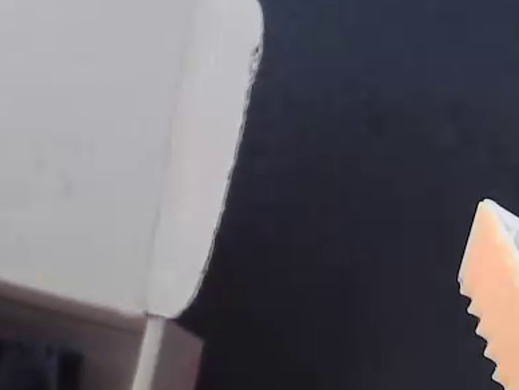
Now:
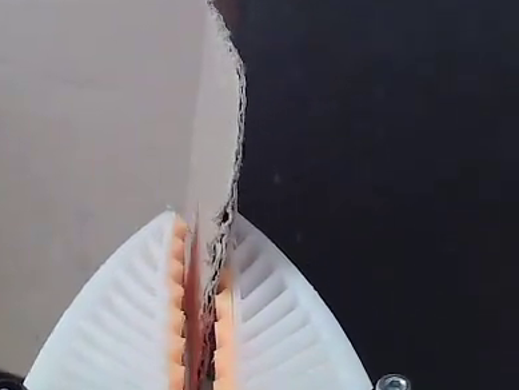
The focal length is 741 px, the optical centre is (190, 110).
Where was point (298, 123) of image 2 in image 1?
hidden
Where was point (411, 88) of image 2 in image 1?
[302, 110]
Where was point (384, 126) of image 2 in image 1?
[279, 137]
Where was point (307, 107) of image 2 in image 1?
hidden
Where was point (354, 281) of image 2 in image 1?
[253, 253]
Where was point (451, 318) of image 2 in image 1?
[333, 283]
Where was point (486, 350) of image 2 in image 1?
[363, 309]
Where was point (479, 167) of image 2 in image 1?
[354, 169]
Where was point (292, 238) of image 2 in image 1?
hidden
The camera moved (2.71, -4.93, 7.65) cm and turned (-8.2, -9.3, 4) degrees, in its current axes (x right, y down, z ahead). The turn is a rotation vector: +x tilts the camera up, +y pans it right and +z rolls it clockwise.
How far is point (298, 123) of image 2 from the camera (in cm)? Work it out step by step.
In image 1: hidden, so can't triangulate
Depth ≈ 28.9 cm
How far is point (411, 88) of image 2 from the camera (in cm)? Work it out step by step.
In image 1: (302, 110)
Lens distortion: too large to triangulate
Depth ≈ 27.6 cm
